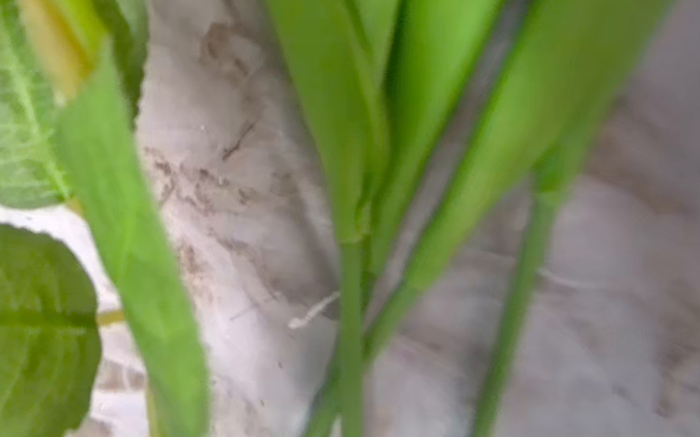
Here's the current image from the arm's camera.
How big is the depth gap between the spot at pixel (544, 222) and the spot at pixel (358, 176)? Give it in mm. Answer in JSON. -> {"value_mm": 33}
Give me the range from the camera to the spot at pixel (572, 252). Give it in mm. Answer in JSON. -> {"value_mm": 162}
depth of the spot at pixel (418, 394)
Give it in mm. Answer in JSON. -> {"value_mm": 160}
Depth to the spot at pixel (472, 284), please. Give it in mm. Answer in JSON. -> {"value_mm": 156}
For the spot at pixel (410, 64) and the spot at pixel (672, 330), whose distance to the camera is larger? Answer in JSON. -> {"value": "spot at pixel (672, 330)"}
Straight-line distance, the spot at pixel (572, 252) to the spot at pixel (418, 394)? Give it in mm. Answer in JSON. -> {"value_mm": 51}
